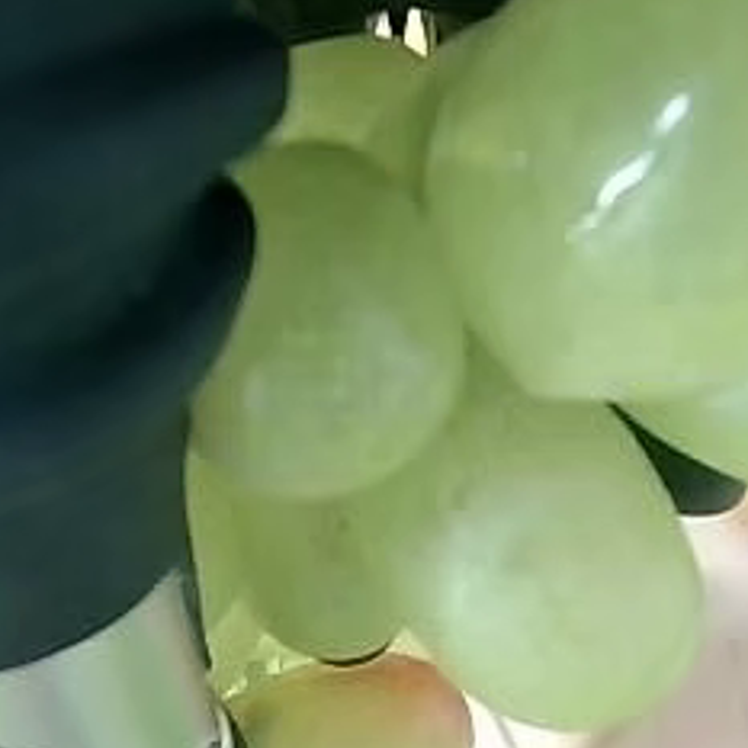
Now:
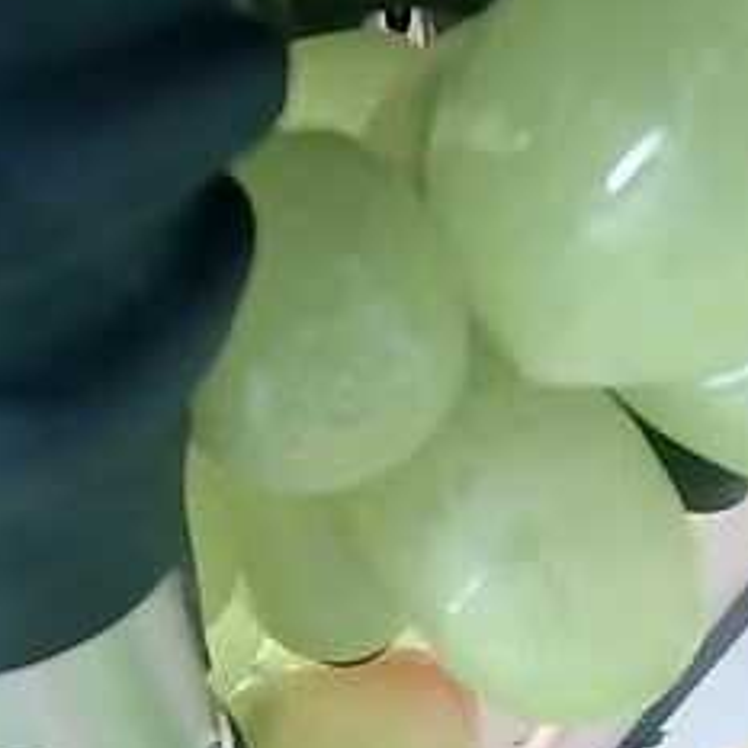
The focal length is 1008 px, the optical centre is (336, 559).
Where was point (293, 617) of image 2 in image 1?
moved
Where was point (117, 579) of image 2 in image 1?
on the gripper
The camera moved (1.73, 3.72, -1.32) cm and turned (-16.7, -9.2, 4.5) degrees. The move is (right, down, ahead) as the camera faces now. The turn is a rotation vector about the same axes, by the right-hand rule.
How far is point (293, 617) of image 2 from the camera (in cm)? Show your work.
In image 1: it moved, so can't triangulate
Depth by eye ~ 10.5 cm
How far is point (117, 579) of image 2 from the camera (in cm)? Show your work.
In image 1: it moves with the camera, so can't triangulate
Depth by eye ~ 6.9 cm
